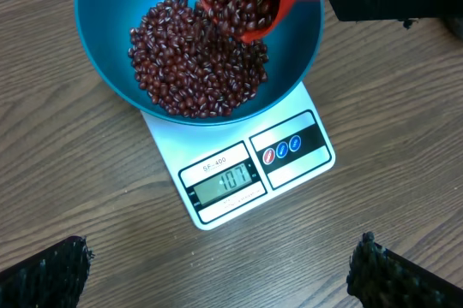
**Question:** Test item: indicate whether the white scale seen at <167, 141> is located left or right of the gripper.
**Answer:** My answer: left.

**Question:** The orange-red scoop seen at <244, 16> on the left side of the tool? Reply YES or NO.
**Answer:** NO

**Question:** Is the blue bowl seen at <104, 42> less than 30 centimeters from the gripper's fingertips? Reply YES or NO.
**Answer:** YES

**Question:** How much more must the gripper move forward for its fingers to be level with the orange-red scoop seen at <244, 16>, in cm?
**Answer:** 10.4 centimeters from the fingertips.

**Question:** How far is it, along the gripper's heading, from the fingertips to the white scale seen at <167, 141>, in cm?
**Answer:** 16.3 centimeters more.

